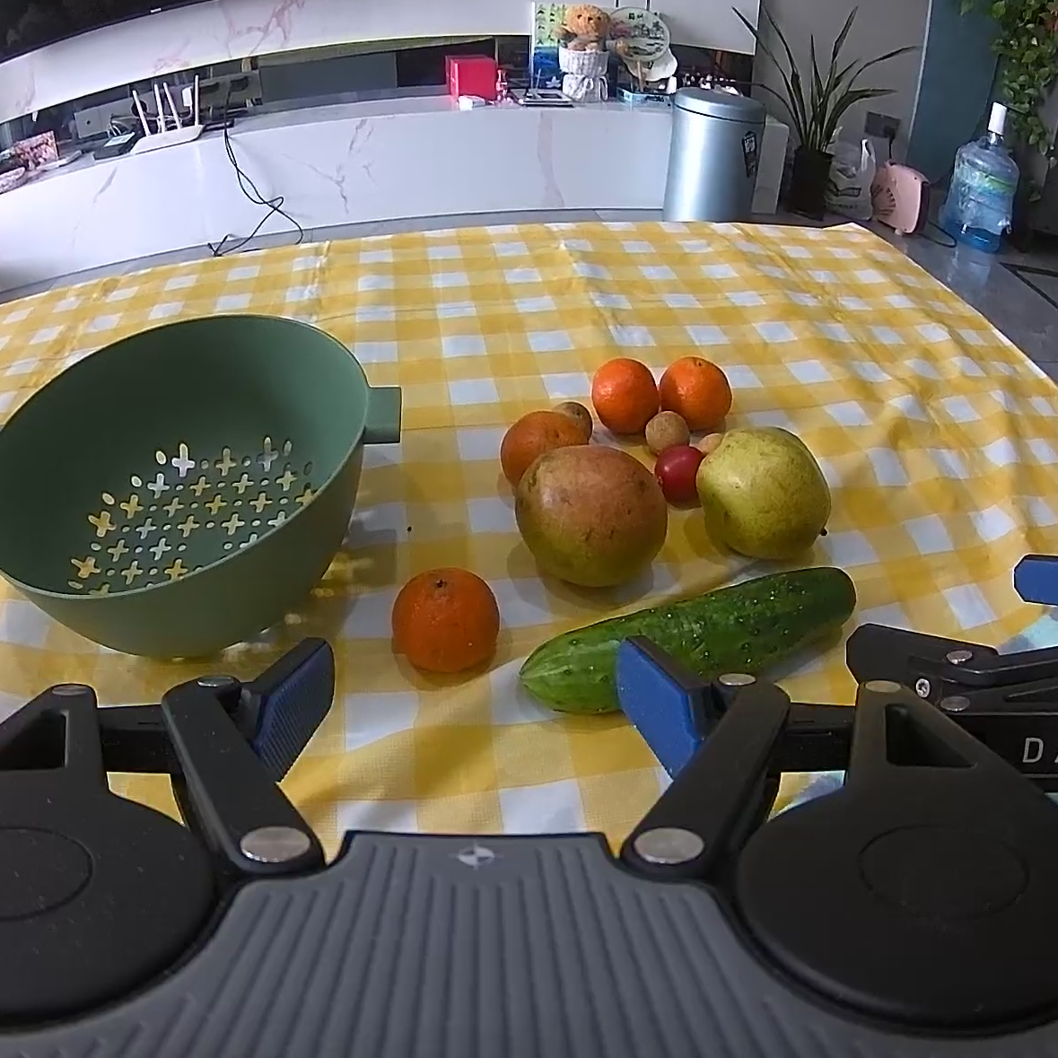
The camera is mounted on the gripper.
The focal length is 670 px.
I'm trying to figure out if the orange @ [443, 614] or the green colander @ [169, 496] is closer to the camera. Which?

The orange

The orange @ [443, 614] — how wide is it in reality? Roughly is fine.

~4cm

